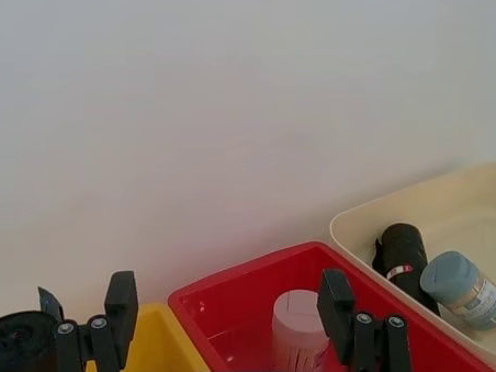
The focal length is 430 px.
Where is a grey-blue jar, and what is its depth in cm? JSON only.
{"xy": [464, 290], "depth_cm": 43.6}
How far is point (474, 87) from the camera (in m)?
0.59
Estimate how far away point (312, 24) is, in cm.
40.5
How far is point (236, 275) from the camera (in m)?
0.44
